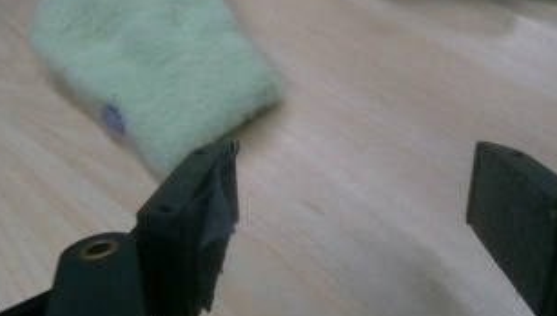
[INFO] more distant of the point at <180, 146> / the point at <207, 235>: the point at <180, 146>
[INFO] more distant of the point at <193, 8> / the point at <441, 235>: the point at <193, 8>
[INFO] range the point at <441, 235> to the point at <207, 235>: 86 millimetres
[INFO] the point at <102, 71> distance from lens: 168 millimetres
